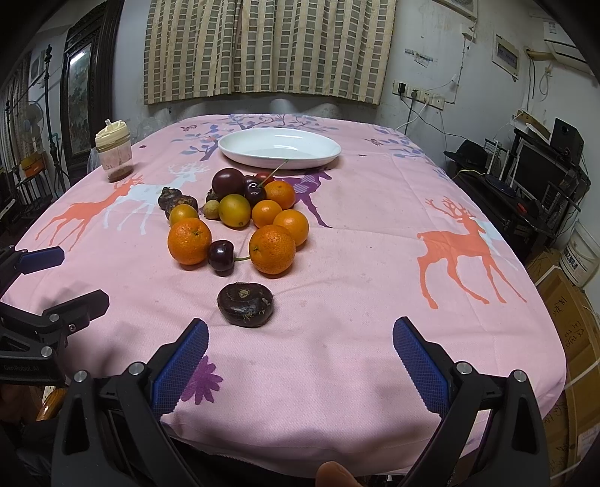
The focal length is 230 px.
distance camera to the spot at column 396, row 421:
4.3 in
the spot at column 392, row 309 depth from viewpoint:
7.4 in
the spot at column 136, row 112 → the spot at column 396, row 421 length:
75.2 in
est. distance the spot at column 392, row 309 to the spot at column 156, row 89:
64.5 in
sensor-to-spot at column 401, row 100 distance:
40.2 in
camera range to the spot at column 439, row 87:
35.8 in
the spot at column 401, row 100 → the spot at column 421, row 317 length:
53.2 in
